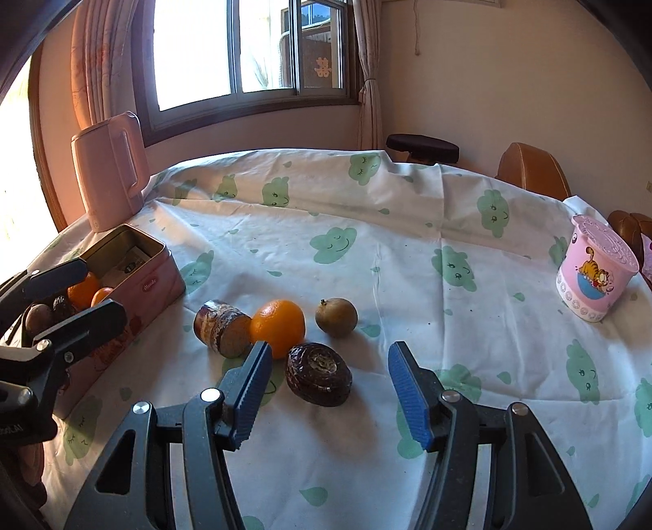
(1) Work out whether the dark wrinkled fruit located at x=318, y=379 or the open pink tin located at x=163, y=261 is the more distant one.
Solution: The open pink tin
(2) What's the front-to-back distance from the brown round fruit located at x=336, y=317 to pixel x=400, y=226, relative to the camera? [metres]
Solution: 0.115m
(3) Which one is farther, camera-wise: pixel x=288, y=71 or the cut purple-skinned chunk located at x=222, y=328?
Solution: Pixel x=288, y=71
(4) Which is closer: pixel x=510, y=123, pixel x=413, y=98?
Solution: Pixel x=510, y=123
